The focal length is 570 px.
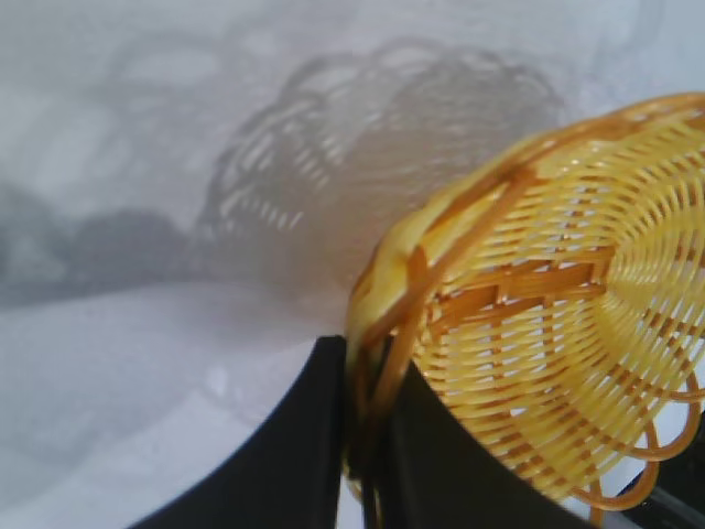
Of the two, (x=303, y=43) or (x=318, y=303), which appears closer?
(x=303, y=43)

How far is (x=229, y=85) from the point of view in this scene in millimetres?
139

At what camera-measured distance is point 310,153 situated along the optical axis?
0.15 metres

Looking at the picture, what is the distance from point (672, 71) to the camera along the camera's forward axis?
0.911ft

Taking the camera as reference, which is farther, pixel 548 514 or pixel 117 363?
pixel 117 363

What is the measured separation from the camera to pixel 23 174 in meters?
0.11

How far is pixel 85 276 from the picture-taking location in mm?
128

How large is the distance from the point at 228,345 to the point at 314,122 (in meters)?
0.07

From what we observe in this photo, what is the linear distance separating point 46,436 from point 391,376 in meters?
0.09

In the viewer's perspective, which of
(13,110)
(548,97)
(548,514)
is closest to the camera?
(548,514)

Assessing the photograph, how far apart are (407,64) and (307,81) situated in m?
0.03

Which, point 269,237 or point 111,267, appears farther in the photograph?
point 269,237

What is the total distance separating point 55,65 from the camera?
113 mm

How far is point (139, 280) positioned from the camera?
0.14 meters

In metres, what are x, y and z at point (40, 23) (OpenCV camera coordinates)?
(-0.061, -0.043, 0.109)

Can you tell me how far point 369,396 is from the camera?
0.318 ft

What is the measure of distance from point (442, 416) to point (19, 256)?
0.09 metres

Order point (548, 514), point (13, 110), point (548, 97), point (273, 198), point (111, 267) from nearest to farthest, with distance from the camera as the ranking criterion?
1. point (548, 514)
2. point (13, 110)
3. point (111, 267)
4. point (273, 198)
5. point (548, 97)

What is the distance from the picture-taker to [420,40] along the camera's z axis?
16.6 centimetres

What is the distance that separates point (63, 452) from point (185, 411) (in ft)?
0.10

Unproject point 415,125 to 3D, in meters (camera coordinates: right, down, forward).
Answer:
(0.017, -0.038, 0.174)

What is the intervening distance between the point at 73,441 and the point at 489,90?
161 millimetres

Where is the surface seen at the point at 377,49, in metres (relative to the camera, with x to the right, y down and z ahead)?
(0.005, -0.055, 0.156)
